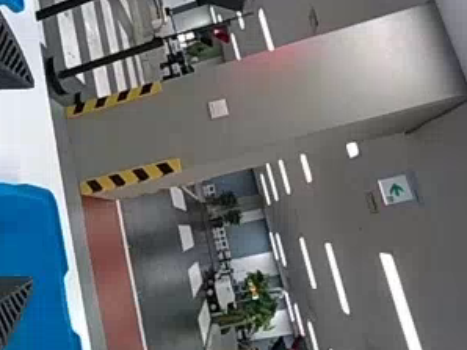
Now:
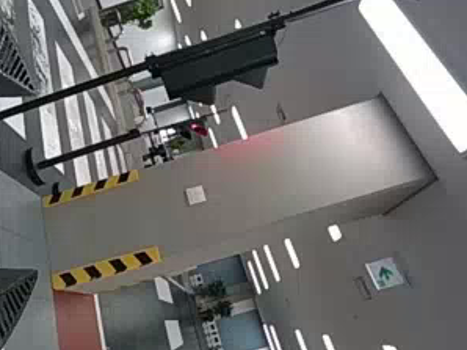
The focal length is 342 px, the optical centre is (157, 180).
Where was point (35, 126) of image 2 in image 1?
[54, 33]
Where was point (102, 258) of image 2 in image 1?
[126, 167]
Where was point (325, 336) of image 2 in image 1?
[327, 244]
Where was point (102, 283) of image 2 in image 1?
[125, 190]
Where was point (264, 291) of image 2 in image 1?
[273, 202]
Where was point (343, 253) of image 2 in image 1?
[358, 169]
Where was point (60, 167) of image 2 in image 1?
[81, 77]
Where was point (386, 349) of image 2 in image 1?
[382, 256]
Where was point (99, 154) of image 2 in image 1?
[118, 64]
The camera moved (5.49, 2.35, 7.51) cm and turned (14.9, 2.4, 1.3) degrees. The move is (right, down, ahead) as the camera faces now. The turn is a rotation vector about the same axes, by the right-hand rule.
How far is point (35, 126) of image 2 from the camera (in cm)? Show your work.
In image 1: (54, 33)
Lens distortion: small
Without the rotation = (54, 33) rotated by (-14.9, -2.4, -1.3) degrees = (44, 131)
Shift in x = 44 − 35 = 9 px, too small to triangulate
Estimated depth ≈ 304.3 cm
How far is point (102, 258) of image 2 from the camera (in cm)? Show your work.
In image 1: (126, 167)
Lens distortion: small
Without the rotation = (126, 167) rotated by (-14.9, -2.4, -1.3) degrees = (111, 258)
Shift in x = 111 − 102 = 9 px, too small to triangulate
Estimated depth ≈ 241.9 cm
